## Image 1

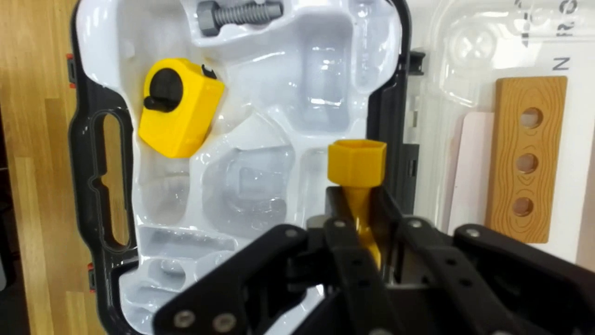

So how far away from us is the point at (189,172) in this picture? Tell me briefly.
24.6cm, roughly.
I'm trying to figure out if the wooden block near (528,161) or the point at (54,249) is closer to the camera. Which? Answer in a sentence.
I'd say the wooden block near (528,161).
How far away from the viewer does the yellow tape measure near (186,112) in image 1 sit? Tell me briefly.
Around 20.9cm.
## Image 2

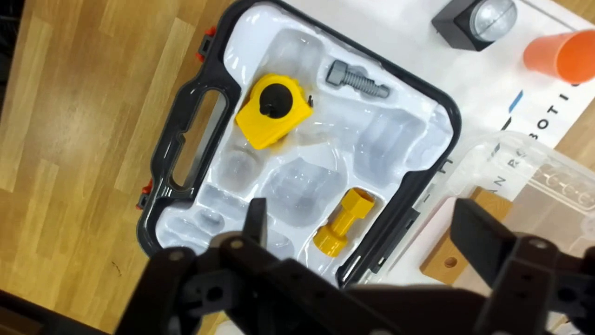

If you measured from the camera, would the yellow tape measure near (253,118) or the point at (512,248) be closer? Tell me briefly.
the point at (512,248)
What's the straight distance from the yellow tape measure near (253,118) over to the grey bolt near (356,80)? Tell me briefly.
9.3cm or so.
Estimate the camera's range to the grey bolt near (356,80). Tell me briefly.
About 27.2cm from the camera.
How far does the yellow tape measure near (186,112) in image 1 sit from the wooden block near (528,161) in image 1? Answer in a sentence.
My estimate is 22.3cm.
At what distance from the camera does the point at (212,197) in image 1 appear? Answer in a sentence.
Its depth is about 23.0cm.
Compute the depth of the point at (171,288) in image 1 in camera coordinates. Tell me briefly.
Roughly 24.6cm from the viewpoint.
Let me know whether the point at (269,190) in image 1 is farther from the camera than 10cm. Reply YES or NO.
YES
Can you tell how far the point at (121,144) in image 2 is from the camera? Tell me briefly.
About 47.2cm from the camera.
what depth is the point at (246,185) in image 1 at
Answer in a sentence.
It's about 23.5cm away.
